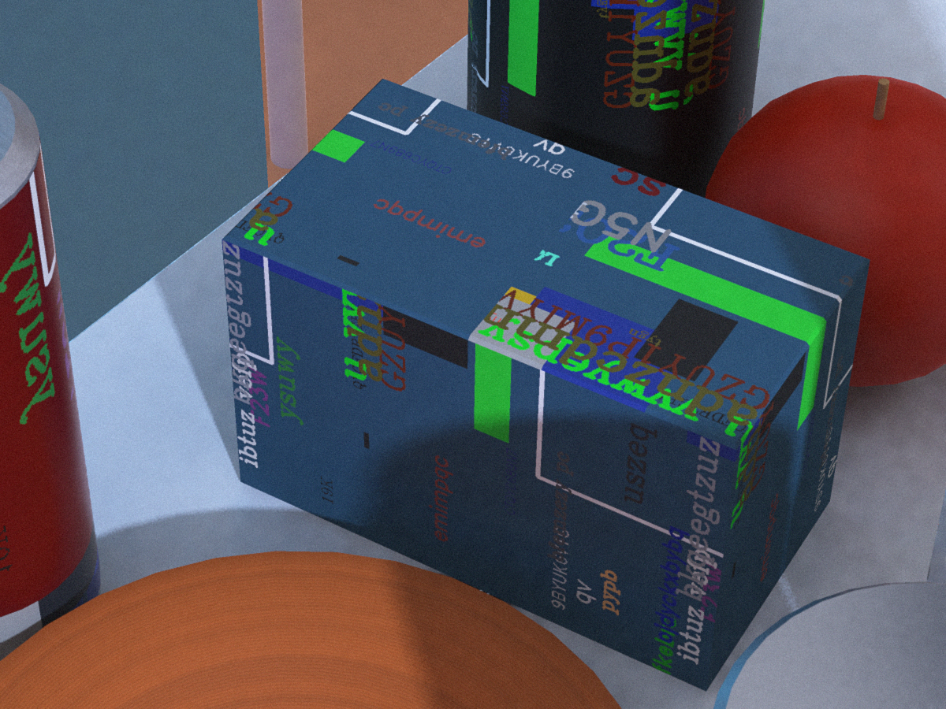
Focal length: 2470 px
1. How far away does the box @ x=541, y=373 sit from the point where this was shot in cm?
50.0 cm
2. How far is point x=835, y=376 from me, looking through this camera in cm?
53.6 cm
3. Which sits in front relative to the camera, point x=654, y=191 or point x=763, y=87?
point x=654, y=191
